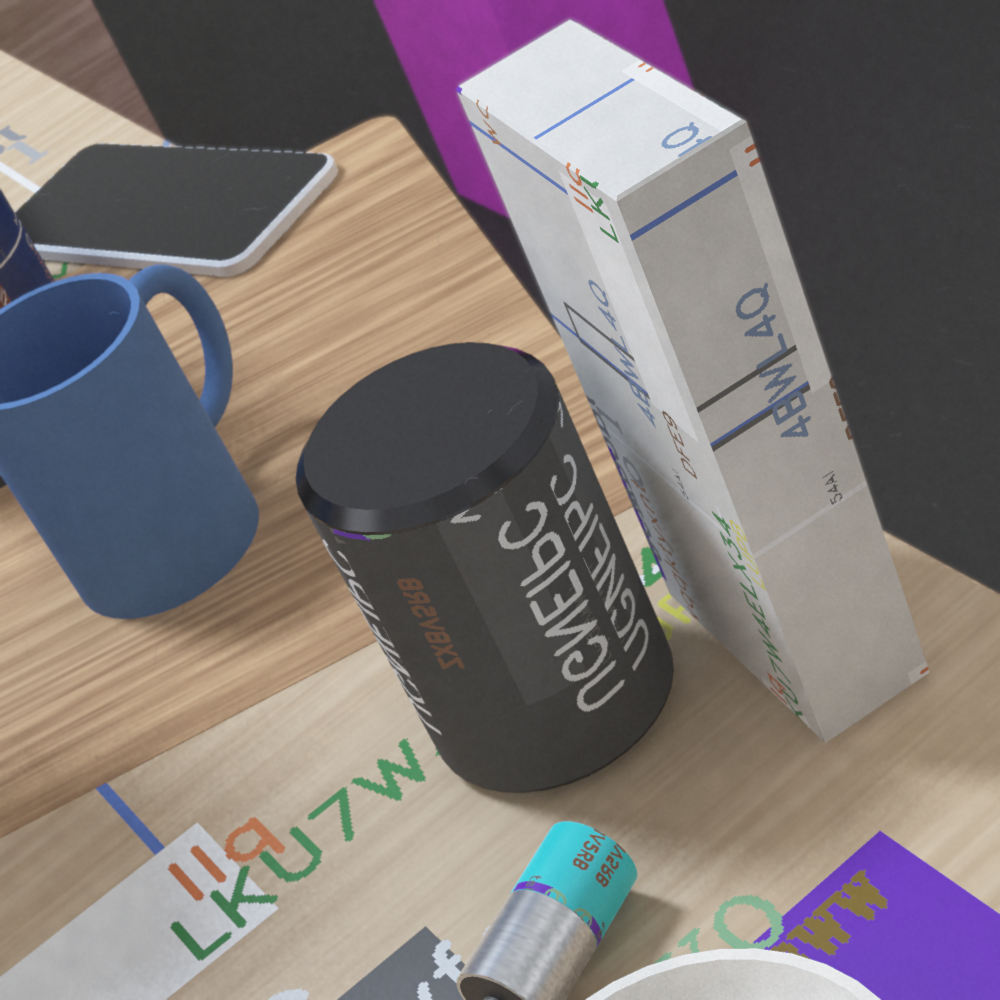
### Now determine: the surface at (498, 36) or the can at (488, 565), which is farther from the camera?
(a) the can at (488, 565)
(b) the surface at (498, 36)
(b) the surface at (498, 36)

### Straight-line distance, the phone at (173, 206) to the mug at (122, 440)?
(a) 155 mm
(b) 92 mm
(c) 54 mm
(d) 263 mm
(d) 263 mm

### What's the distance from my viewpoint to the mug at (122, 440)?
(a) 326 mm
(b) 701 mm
(b) 701 mm

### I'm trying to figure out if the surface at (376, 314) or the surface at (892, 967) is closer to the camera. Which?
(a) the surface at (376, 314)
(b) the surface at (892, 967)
(b) the surface at (892, 967)

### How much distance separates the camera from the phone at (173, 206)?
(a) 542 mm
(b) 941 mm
(b) 941 mm

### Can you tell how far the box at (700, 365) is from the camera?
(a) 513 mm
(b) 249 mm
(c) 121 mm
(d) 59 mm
(a) 513 mm

